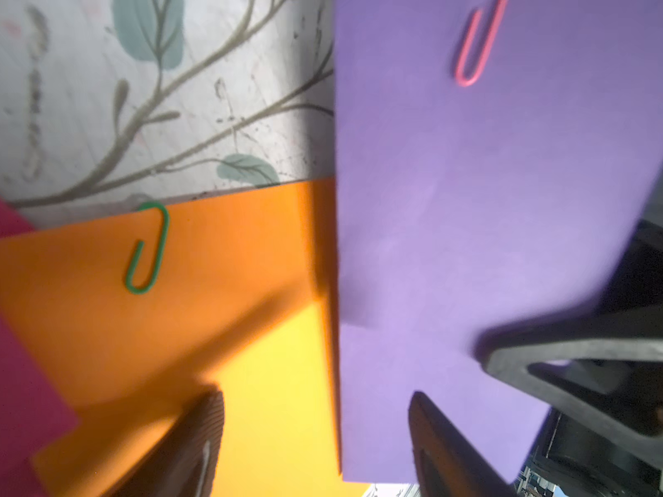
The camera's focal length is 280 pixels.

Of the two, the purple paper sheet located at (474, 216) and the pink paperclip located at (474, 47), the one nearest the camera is the pink paperclip.
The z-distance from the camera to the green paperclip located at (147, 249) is 6.9 centimetres.
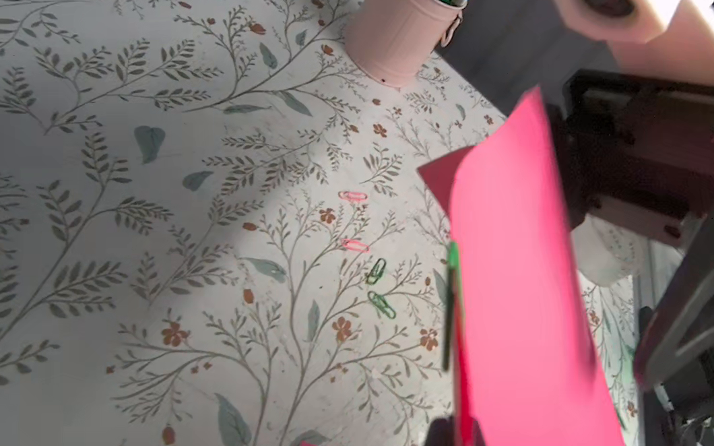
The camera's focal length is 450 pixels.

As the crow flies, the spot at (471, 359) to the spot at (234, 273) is 25.6 centimetres.
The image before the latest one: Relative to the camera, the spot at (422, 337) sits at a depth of 11.9 centimetres.
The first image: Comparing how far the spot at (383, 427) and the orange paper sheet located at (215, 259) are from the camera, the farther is the spot at (383, 427).
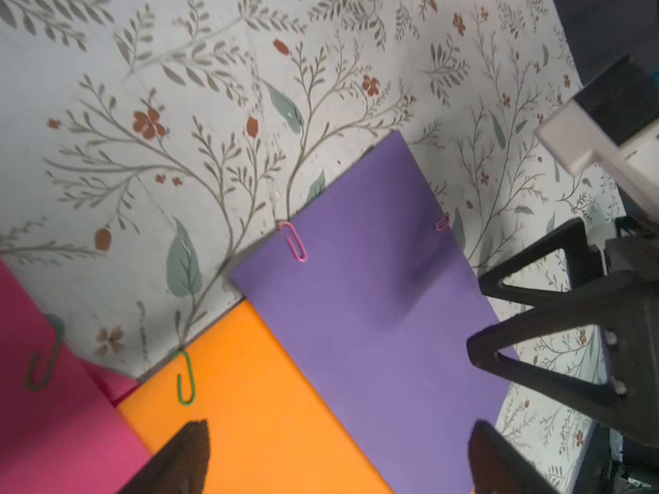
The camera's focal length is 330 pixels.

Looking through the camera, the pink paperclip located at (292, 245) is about 18.0 centimetres away.
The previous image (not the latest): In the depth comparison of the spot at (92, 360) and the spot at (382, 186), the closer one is the spot at (92, 360).
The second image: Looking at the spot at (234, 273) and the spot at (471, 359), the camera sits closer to the spot at (471, 359).
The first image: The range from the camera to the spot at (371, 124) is 8.3 centimetres.
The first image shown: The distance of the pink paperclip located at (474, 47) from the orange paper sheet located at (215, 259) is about 8.9 centimetres.
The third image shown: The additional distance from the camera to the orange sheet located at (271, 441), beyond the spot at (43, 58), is 3.0 centimetres.
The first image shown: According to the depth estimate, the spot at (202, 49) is 6.9 centimetres from the camera.
